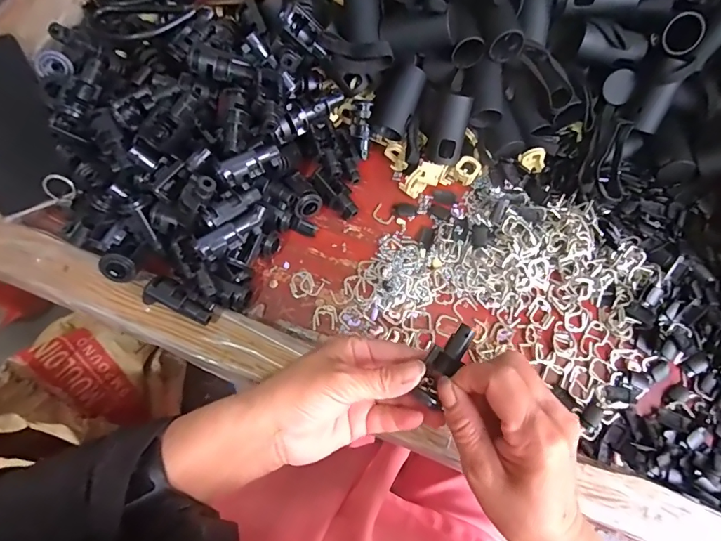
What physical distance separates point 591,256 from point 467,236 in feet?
0.378

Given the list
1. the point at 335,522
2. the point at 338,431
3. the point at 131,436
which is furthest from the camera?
the point at 335,522

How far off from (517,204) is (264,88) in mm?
246

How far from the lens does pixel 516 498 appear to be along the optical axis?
8.36 inches

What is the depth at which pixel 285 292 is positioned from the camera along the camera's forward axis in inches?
14.99

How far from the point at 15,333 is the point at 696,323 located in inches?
54.49

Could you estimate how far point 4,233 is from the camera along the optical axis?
0.376 m

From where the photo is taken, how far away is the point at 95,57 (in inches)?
14.62

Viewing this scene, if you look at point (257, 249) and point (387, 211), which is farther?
point (387, 211)

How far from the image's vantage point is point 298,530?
307 mm

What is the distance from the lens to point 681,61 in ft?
1.148

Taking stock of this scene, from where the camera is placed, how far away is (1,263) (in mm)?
366

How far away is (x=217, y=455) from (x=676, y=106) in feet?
1.527

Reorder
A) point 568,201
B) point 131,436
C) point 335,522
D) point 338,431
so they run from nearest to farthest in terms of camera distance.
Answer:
1. point 131,436
2. point 338,431
3. point 335,522
4. point 568,201

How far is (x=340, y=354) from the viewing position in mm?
273

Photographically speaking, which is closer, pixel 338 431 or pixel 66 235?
pixel 338 431

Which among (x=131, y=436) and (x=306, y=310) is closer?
(x=131, y=436)

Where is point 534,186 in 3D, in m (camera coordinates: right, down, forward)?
(0.163, -0.078, 0.389)

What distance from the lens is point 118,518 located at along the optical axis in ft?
0.749

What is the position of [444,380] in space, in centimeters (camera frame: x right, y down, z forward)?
(4.9, 6.3, 24.2)

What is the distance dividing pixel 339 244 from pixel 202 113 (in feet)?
0.518

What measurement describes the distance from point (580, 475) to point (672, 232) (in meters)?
0.227

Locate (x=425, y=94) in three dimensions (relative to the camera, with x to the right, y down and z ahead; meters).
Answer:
(0.062, -0.166, 0.398)
